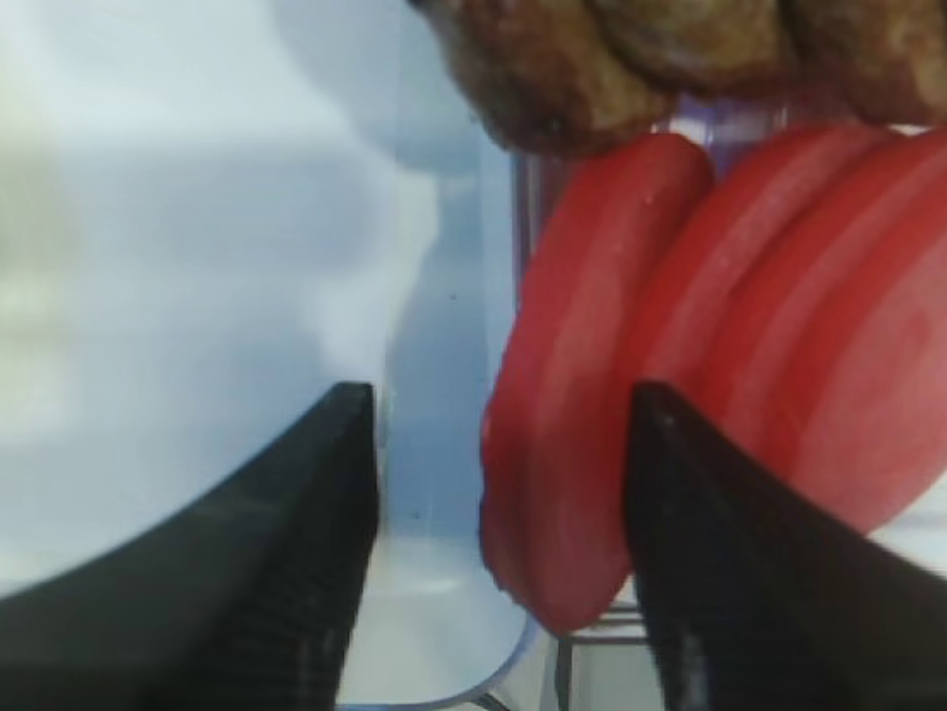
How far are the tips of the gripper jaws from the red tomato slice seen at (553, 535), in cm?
1.5 centimeters

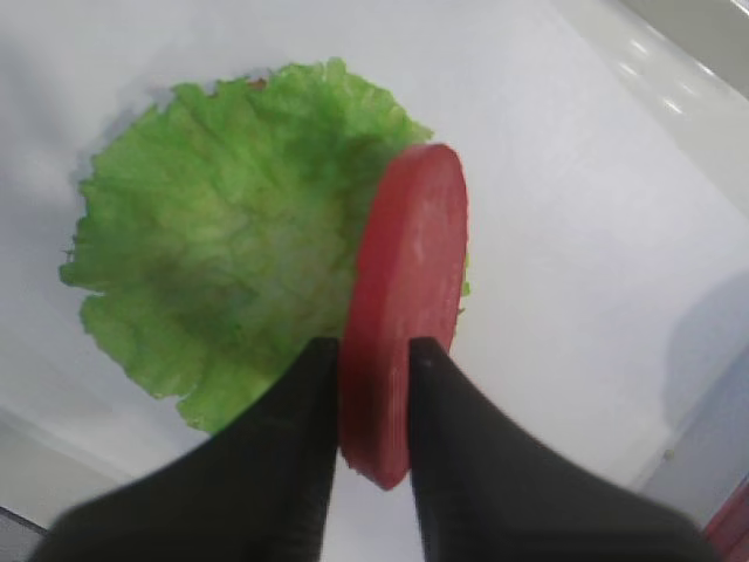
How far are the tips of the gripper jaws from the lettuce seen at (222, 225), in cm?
7.6 centimeters

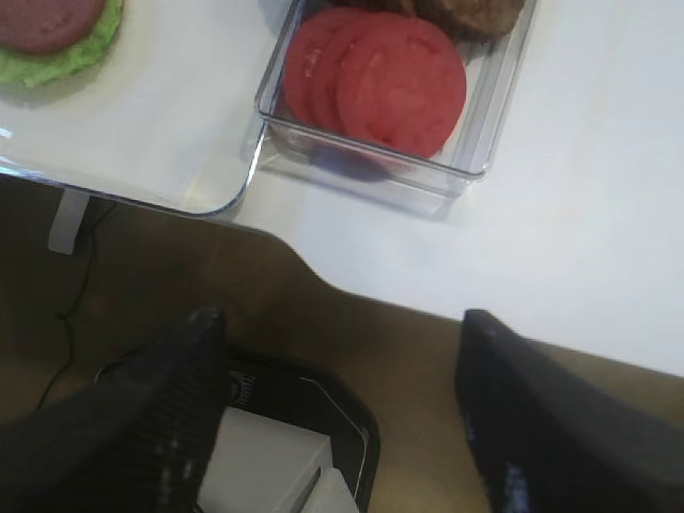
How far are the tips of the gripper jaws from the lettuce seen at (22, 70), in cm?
31.1 centimeters

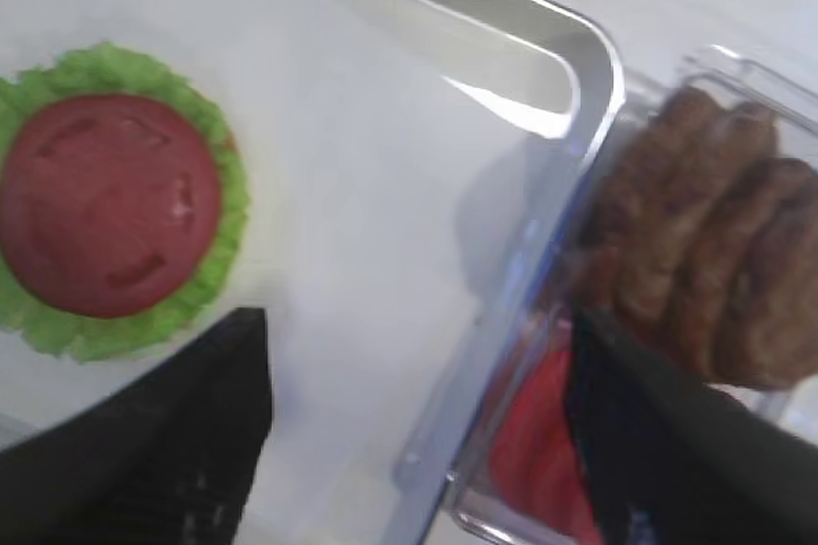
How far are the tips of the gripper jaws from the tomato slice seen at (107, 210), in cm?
16.7 centimeters

